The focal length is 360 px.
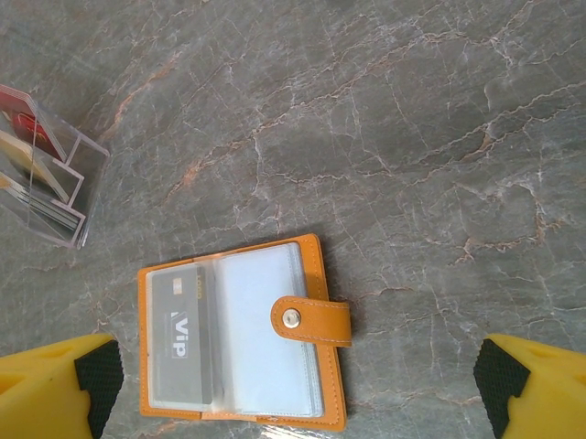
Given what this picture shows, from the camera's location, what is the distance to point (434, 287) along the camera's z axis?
17.7cm

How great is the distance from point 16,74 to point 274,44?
0.38 meters

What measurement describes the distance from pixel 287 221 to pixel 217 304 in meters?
0.07

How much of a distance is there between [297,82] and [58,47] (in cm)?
31.9

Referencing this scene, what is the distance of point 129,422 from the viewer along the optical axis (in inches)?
10.59

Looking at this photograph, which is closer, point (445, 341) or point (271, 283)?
point (445, 341)

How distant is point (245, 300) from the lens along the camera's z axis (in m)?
0.22

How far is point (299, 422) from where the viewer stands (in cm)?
19.6

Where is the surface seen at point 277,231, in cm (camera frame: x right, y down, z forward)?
(-1.2, 1.0, 22.4)

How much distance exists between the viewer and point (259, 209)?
233 millimetres

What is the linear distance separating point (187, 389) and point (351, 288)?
12.9 centimetres

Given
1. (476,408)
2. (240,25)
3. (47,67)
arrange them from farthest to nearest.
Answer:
(47,67), (240,25), (476,408)

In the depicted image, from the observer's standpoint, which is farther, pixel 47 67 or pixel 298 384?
pixel 47 67

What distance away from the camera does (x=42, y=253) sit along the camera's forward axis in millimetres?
355

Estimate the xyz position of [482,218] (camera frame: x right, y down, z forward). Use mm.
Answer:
(89, 1, 170)

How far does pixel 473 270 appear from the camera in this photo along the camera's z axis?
16.9 cm

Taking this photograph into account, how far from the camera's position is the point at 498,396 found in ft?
0.28

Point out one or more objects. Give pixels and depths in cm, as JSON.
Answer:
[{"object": "black card", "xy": [184, 330], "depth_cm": 23.9}, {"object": "strap", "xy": [316, 320], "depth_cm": 18.1}]
